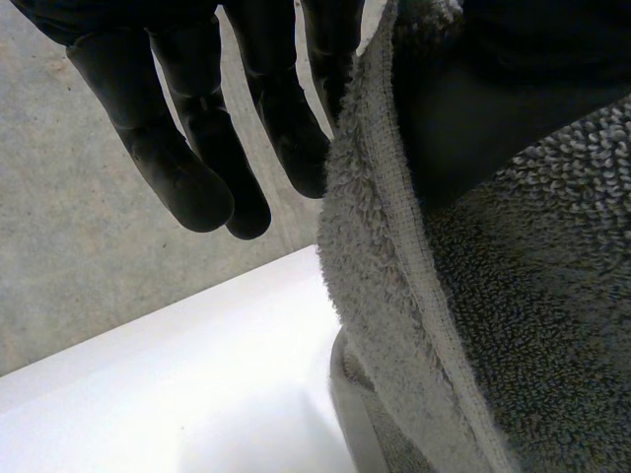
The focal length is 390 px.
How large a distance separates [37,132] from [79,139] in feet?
0.177

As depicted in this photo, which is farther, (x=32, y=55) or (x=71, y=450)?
(x=32, y=55)

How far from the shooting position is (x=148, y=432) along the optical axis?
13.16 inches

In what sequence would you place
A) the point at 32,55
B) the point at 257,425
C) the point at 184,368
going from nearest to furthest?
the point at 257,425 < the point at 184,368 < the point at 32,55

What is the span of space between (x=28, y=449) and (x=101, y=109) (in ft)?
1.544

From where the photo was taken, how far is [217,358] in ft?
1.400

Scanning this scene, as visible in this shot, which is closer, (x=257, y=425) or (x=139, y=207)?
(x=257, y=425)

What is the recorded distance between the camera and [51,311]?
0.613m

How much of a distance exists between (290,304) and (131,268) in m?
0.316

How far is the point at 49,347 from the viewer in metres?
0.619

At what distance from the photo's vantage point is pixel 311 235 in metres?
0.764

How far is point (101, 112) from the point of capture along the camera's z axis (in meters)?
0.601

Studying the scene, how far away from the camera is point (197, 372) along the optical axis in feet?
1.341

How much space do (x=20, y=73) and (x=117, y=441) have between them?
0.538 m

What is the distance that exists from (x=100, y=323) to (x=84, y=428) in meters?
0.305

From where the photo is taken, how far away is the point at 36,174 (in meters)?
0.581

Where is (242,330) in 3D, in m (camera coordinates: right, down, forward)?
(-0.092, 0.112, 0.478)

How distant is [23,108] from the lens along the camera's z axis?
564 mm

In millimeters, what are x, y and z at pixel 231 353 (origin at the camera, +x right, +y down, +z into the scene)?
(-95, 126, 429)

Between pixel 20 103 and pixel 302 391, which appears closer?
pixel 302 391

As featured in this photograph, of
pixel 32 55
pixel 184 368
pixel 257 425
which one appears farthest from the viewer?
pixel 32 55

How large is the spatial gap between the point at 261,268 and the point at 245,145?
0.224 metres

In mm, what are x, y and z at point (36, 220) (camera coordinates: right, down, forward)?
(-430, -30, 590)
